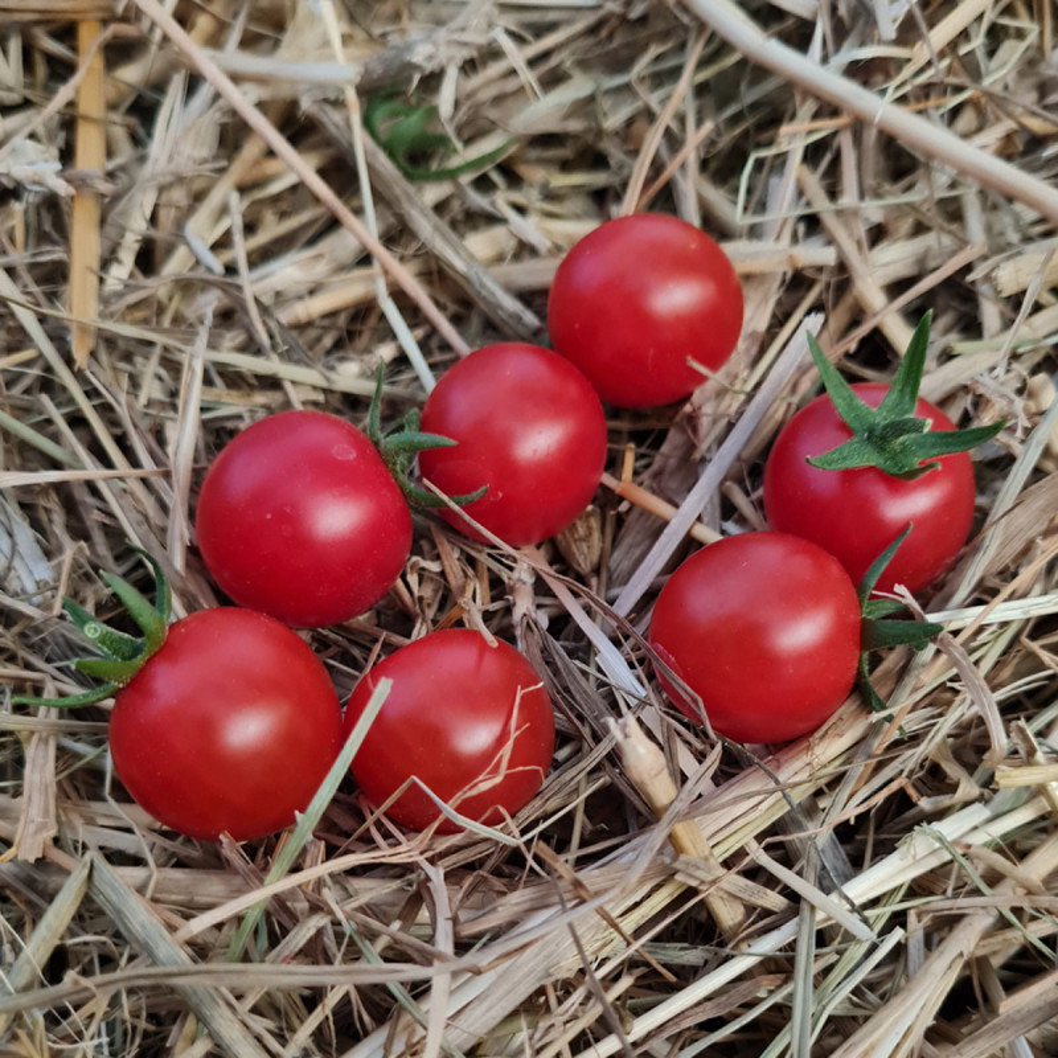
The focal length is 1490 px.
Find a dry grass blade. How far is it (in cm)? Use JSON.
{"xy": [89, 191], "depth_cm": 19.2}
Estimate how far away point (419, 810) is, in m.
0.16
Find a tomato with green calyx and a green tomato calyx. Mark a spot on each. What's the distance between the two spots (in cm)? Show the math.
Tomato with green calyx: at (213, 716), depth ≈ 15.5 cm
Green tomato calyx: at (892, 419), depth ≈ 16.8 cm
Difference across the image ≈ 8.1 cm
Depth difference = 16.8 − 15.5 = 1.3 cm
Straight-line distance = √(difference across the image² + depth difference²) = √(8.1² + 1.3²) = 8.2 cm
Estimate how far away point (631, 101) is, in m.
0.21
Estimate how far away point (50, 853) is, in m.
0.16
